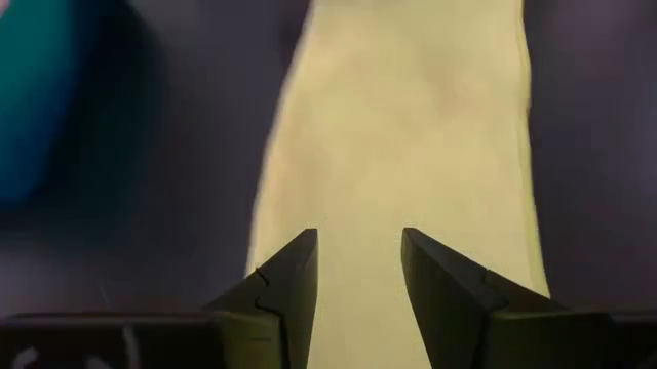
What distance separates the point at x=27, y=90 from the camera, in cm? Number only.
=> 21.3
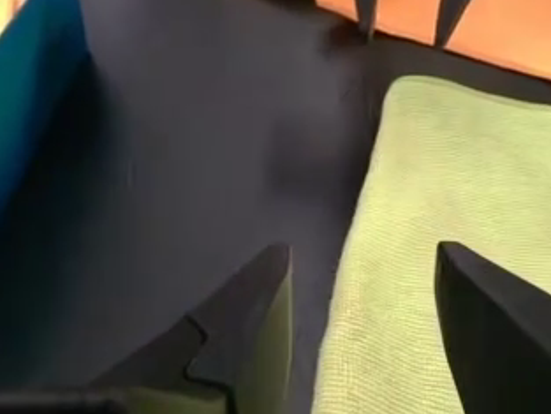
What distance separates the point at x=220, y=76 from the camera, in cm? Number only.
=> 34.8
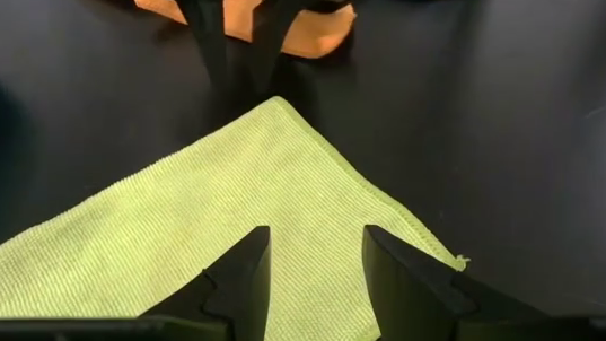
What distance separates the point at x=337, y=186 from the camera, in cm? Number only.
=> 21.0
